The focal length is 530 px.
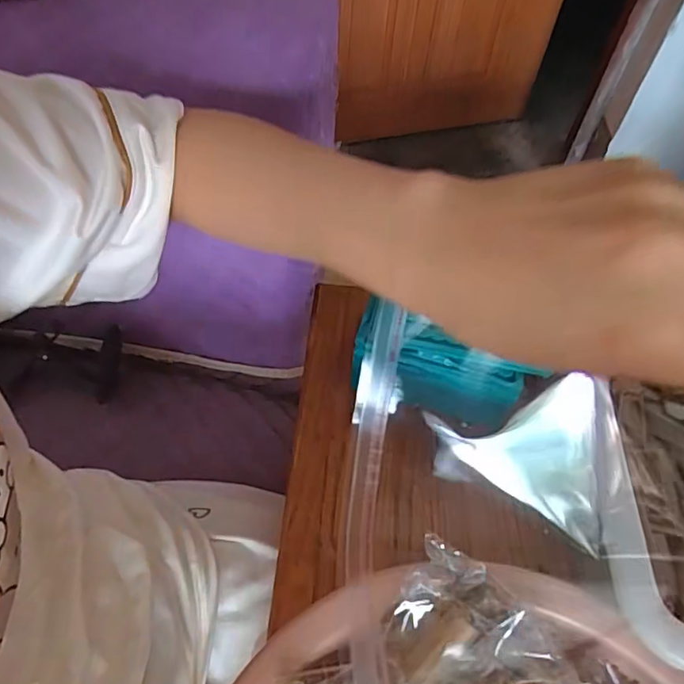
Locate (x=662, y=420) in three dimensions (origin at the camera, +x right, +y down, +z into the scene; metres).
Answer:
(0.242, 0.057, 0.424)

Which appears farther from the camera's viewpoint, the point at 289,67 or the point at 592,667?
the point at 289,67

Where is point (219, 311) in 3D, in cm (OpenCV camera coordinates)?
(-12.8, -3.3, 53.5)

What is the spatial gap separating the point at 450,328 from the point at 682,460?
1.061 feet

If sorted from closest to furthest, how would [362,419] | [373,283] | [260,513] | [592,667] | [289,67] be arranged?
[373,283] → [362,419] → [592,667] → [289,67] → [260,513]

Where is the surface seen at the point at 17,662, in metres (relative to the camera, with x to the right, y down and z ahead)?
(-0.178, 0.174, 0.293)

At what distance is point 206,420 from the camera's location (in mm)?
566

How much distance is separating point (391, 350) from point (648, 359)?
0.122 meters

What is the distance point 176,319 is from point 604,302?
476mm

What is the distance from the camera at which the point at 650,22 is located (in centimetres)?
101.9

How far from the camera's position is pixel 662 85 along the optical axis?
3.528 feet

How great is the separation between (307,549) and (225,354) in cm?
24.5

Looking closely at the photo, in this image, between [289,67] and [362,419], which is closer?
[362,419]

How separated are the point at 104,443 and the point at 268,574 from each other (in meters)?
0.224

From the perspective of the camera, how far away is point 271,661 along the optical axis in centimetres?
27.0

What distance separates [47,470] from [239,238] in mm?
214

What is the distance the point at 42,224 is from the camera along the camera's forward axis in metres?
0.238

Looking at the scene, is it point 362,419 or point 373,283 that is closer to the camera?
point 373,283

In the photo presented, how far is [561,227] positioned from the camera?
0.498 feet

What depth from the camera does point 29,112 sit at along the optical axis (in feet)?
0.736

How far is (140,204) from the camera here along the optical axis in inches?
10.66

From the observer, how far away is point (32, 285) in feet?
0.855

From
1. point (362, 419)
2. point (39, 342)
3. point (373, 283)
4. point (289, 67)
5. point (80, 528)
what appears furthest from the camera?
point (39, 342)
